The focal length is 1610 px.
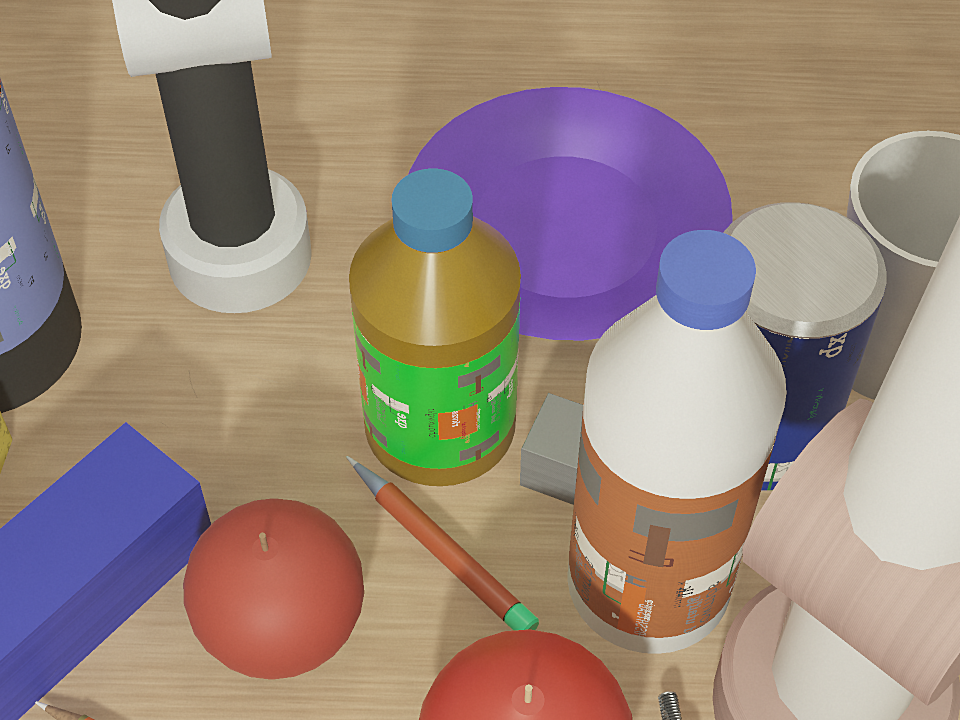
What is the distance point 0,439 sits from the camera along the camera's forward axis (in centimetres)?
69.8

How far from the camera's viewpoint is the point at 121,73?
844mm

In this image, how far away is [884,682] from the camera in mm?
556

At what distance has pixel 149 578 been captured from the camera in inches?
25.98

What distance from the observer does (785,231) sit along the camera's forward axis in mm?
626

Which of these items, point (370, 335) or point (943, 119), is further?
point (943, 119)

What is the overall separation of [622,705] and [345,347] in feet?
0.77

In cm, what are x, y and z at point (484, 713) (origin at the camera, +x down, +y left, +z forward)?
(12.4, -0.2, 56.5)

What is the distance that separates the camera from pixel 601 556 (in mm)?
610

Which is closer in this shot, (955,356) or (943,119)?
(955,356)

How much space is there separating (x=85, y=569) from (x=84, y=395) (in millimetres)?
124

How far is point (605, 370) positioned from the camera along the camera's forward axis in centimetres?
54.5

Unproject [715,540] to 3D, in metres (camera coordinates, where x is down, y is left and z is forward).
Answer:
(0.065, -0.085, 0.584)

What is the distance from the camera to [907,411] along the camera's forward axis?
18.27 inches

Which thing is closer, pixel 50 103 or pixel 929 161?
pixel 929 161

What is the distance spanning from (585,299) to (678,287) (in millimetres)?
254

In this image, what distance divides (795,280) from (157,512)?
10.45 inches
